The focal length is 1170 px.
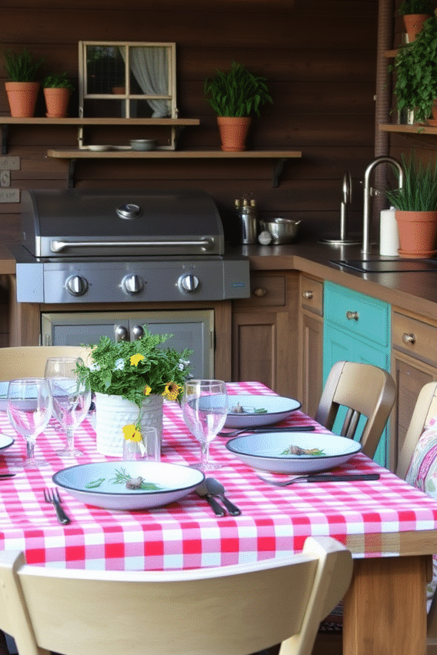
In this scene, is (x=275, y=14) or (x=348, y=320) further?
(x=275, y=14)

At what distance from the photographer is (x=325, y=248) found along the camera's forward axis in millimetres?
5091

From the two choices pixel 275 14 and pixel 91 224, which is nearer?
pixel 91 224

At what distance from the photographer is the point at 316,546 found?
1.51 meters

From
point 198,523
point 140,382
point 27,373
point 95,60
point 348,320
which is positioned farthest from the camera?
point 95,60

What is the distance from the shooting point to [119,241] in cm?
457

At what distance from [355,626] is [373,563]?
10cm

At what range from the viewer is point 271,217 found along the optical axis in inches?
219

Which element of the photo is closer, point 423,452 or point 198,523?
point 198,523

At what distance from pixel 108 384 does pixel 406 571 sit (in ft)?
2.13

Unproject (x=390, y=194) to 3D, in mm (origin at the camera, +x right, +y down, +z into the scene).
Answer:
(695, -538, 4768)

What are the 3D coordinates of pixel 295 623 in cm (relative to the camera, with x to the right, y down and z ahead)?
(10, 38, 151)

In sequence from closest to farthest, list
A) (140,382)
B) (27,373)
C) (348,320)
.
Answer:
(140,382) < (27,373) < (348,320)

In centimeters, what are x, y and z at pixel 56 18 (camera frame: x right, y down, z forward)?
(-73, -141, 524)

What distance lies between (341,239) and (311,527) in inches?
141

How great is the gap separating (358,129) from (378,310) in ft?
6.15

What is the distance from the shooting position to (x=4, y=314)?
5.34 m

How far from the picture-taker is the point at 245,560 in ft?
5.92

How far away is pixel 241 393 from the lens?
2757 mm

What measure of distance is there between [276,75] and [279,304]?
1261 millimetres

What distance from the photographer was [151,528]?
1.79m

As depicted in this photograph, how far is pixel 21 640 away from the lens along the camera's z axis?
1.45 m

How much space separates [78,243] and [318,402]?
116 cm
